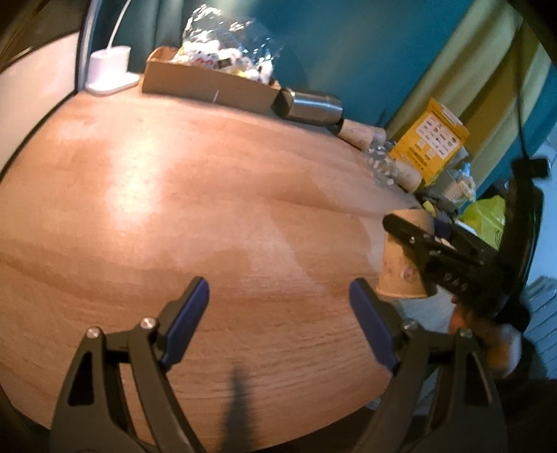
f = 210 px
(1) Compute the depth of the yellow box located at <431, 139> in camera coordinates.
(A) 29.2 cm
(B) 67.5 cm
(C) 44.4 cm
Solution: C
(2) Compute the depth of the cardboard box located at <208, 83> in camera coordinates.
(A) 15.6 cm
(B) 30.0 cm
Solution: B
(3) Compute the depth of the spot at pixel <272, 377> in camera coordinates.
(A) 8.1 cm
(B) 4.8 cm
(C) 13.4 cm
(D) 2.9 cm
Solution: C
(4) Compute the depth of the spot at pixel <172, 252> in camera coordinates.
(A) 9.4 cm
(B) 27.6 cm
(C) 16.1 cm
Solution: C
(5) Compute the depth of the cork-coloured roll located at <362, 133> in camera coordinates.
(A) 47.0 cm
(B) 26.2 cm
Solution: A
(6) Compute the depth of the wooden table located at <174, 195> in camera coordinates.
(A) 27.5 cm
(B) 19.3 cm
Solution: B
